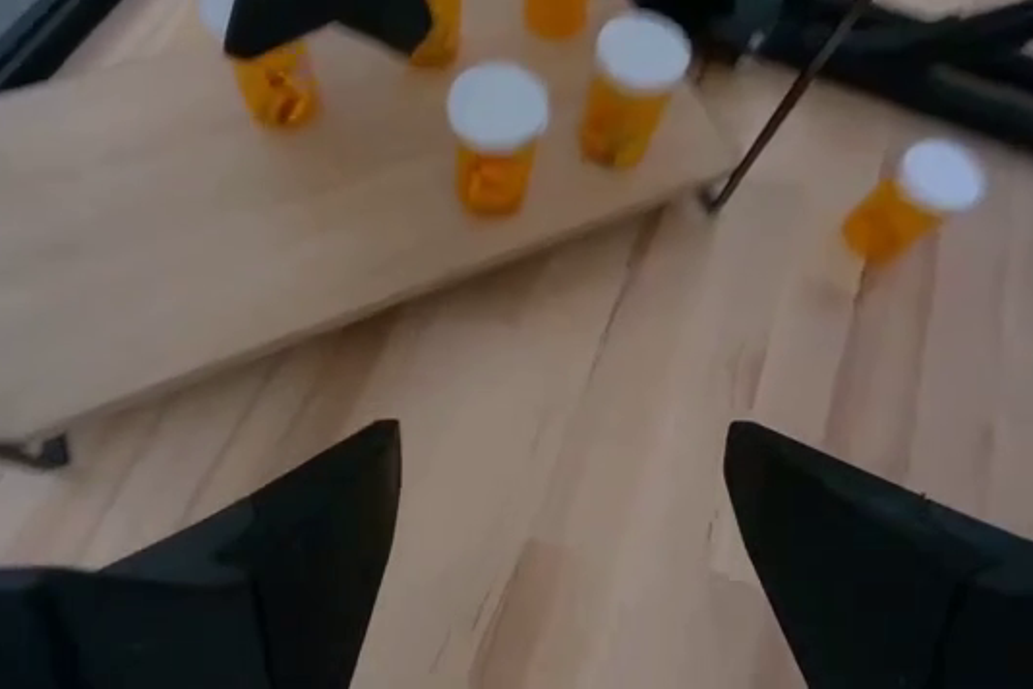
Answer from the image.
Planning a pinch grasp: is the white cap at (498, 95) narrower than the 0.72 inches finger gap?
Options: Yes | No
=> No
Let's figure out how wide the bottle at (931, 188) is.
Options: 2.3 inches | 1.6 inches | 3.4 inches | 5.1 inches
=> 1.6 inches
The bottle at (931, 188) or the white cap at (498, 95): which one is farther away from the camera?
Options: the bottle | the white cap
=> the bottle
